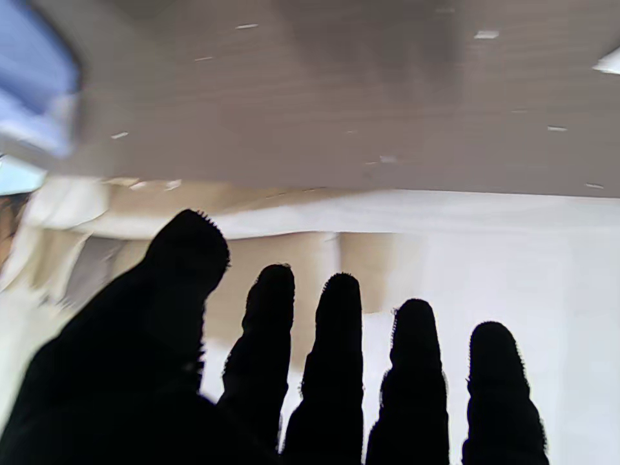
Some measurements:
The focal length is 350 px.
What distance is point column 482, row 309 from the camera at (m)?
Measured from the camera, point column 482, row 309 is 0.390 m away.

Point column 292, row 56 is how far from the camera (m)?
Looking through the camera, point column 292, row 56 is about 0.272 m away.

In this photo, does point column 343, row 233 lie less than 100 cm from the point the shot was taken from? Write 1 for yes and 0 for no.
1

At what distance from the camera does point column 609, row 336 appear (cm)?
Looking through the camera, point column 609, row 336 is about 32.6 cm away.

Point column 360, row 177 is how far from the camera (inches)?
Point column 360, row 177 has a depth from the camera of 18.5 in.

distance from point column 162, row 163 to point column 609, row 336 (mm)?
distance from point column 162, row 163 to point column 609, row 336 is roughly 666 mm

